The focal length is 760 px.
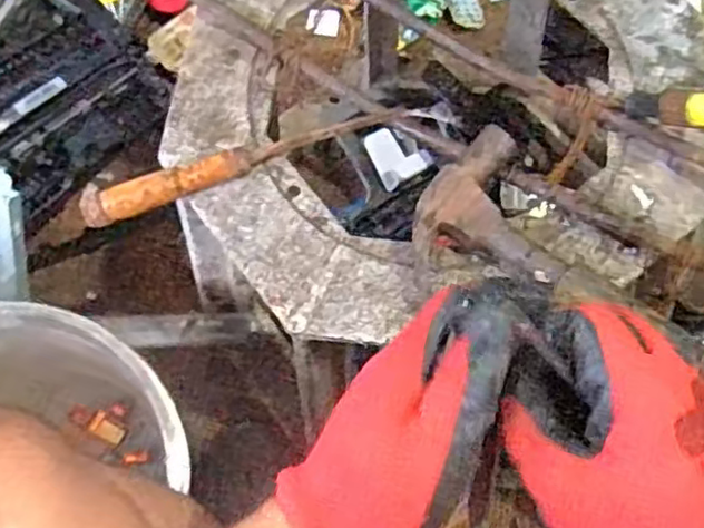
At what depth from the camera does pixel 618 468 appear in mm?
300

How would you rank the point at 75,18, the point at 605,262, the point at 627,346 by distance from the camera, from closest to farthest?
the point at 627,346
the point at 605,262
the point at 75,18

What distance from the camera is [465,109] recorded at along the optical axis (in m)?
0.867

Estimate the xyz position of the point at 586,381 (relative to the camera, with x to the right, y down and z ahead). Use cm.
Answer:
(9.8, 4.8, 31.0)

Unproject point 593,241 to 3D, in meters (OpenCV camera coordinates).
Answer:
(0.165, -0.016, 0.502)

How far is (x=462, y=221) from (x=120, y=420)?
1.559 feet

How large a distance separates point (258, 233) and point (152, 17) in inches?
23.54

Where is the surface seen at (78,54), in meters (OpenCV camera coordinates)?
(-0.307, -0.241, 0.883)

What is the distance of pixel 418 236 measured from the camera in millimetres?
487

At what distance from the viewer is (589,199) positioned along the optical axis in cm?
51.0

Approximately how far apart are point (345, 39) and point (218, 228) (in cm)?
50.4

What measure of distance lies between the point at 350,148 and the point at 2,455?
0.555 metres

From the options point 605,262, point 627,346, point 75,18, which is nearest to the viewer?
point 627,346

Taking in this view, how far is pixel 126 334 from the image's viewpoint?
837mm

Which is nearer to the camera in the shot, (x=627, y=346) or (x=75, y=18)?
(x=627, y=346)

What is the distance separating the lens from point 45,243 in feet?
3.041

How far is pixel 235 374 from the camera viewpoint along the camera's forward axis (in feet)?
2.785

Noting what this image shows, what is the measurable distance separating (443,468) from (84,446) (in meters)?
0.571

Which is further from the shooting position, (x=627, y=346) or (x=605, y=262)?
(x=605, y=262)

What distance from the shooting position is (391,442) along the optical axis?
1.031 ft

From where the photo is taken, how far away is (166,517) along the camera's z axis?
0.455 meters

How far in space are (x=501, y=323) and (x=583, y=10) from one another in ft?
1.182
